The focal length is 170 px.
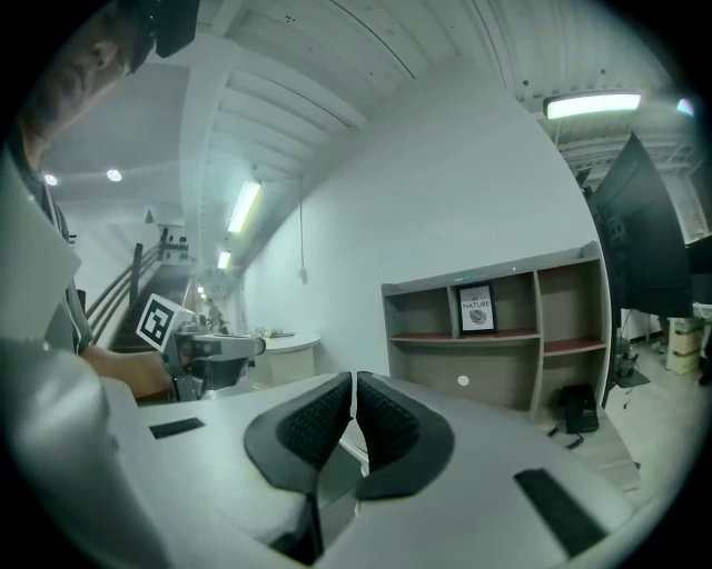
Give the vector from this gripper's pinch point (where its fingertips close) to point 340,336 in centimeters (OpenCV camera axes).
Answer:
(-10.6, 32.9, 114.6)

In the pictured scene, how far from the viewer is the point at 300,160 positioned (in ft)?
5.53

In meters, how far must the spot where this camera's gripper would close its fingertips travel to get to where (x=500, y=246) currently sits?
0.81

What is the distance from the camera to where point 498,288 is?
1.883ft

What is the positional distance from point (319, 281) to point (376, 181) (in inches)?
36.69

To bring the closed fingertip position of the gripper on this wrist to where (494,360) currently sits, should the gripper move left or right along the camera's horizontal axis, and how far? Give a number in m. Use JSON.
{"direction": "right", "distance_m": 0.602}

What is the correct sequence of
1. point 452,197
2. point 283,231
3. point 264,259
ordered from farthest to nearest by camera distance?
point 264,259 → point 283,231 → point 452,197

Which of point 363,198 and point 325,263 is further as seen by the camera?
point 325,263

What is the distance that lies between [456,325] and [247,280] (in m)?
4.24

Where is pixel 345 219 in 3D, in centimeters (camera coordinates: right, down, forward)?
(-8.1, -52.6, 126.1)

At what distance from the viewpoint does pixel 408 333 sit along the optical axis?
0.84 metres

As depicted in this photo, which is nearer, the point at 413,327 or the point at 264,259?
the point at 413,327

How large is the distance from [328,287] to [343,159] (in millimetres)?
1166

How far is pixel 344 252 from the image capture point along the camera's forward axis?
49.57 inches

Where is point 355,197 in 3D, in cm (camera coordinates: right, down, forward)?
(-0.2, -67.8, 118.5)

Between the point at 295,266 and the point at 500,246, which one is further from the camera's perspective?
the point at 295,266

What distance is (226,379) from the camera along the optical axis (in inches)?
8.56

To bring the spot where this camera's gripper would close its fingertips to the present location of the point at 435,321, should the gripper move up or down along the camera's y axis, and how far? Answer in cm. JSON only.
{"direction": "down", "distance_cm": 12.0}

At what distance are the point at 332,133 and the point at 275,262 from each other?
178.4 cm

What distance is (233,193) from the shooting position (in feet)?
6.31

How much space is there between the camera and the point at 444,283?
0.64 meters

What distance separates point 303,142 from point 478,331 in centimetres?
221.8

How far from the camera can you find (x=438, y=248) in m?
0.77

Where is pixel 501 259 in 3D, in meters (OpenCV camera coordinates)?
(0.616, -0.114, 0.576)

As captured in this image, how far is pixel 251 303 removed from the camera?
3.25 meters

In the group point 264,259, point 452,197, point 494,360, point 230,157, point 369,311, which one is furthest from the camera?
point 264,259

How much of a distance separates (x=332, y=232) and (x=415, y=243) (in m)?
0.77
